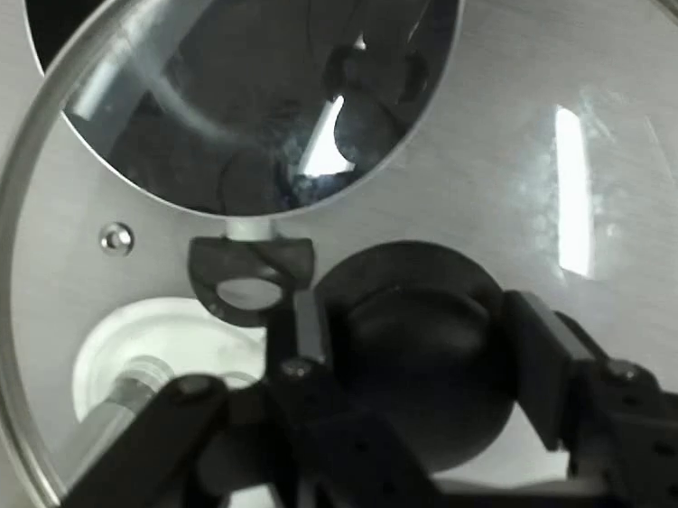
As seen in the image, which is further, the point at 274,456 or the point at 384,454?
the point at 274,456

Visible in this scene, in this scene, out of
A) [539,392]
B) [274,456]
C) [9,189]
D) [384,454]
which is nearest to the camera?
[384,454]

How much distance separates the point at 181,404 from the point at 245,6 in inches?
5.34

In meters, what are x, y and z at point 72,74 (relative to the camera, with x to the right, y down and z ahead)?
(-0.081, -0.055, 0.196)

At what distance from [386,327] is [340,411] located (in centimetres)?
4.3

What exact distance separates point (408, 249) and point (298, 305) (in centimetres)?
3.5

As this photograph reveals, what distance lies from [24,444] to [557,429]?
165 mm

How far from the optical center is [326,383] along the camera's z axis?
0.397ft

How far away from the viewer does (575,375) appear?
0.439ft

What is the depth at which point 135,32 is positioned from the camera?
0.199 m

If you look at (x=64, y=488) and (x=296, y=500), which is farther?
(x=64, y=488)

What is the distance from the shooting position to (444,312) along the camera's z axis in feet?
0.507

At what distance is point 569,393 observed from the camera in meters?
0.136

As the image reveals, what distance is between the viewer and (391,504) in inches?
3.37

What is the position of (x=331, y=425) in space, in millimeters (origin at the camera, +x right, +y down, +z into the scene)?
(-1, 26, 102)

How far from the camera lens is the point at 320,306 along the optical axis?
155 millimetres

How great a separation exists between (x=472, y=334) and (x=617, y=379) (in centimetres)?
3.4

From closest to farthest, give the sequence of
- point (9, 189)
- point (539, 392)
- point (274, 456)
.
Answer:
point (274, 456), point (539, 392), point (9, 189)

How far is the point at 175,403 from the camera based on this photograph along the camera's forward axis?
0.110 m

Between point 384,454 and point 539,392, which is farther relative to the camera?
point 539,392

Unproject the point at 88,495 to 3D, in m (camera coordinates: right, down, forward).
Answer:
(-0.035, 0.033, 0.089)

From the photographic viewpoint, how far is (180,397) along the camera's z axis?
0.112m

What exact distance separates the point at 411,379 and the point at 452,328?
1.5cm
